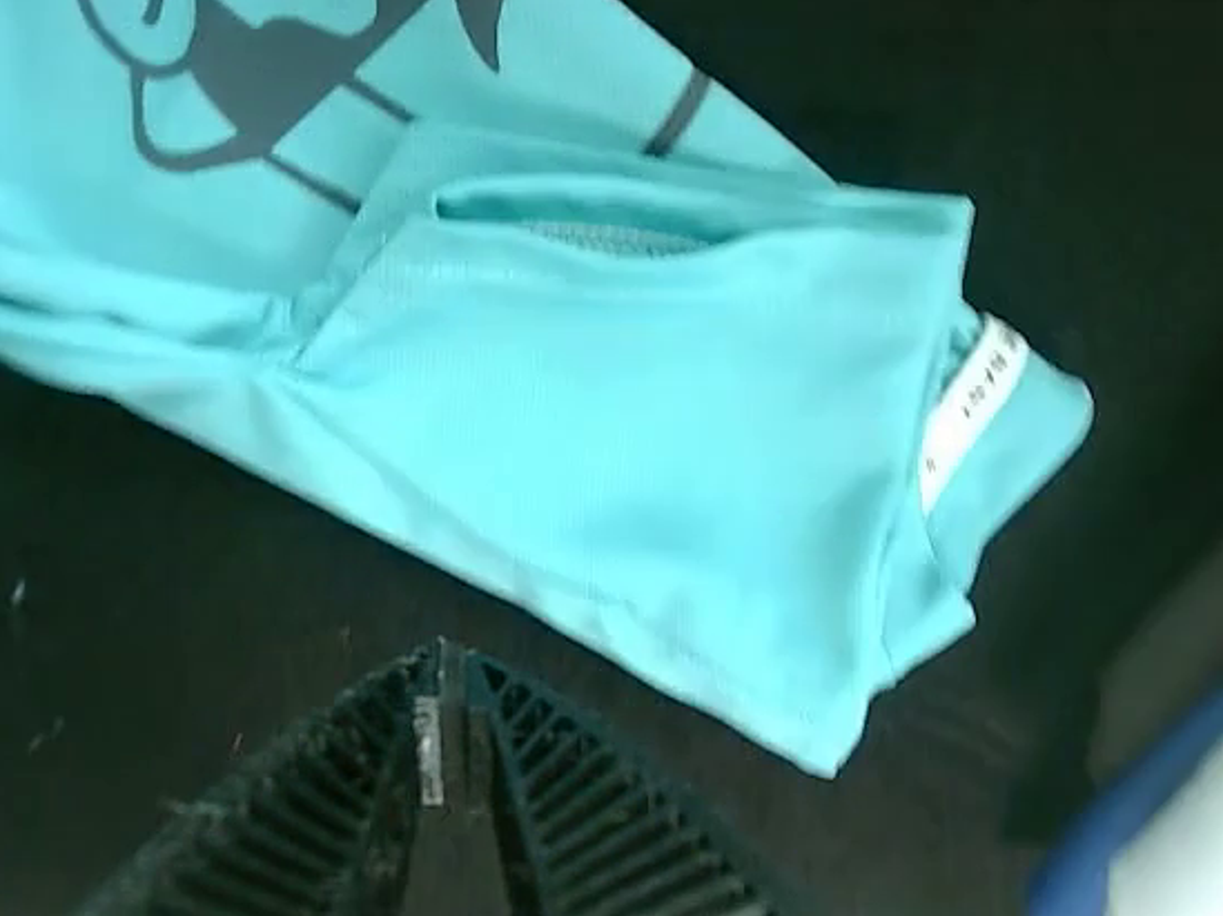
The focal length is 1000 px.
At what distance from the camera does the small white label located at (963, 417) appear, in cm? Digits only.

22.2

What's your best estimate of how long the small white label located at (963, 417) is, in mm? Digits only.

39

